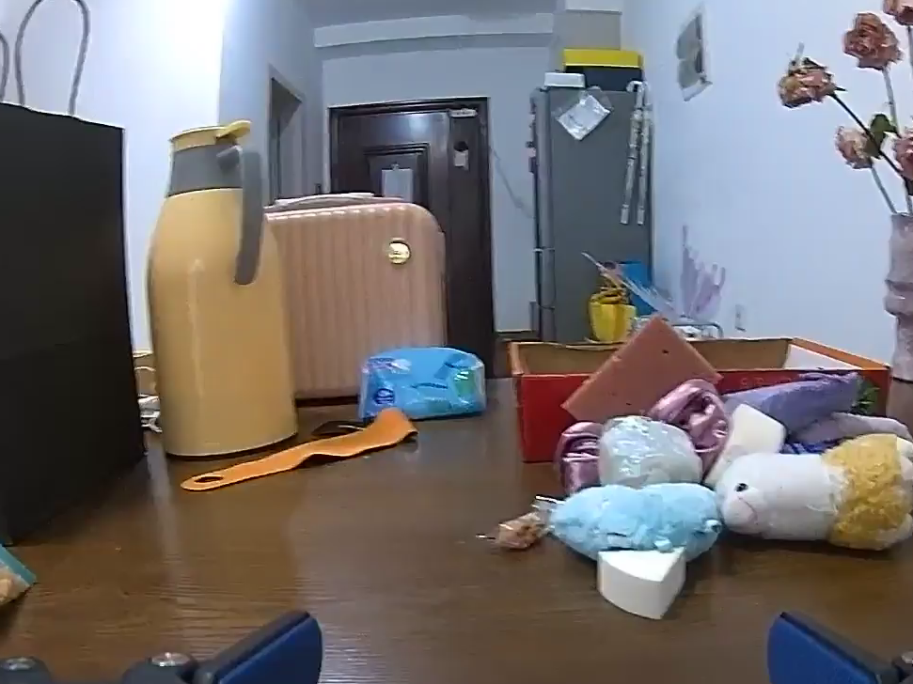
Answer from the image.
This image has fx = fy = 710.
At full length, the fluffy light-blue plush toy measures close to 92 millimetres.
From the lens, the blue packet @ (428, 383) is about 719 millimetres away.
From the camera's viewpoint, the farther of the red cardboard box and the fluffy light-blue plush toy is the red cardboard box.
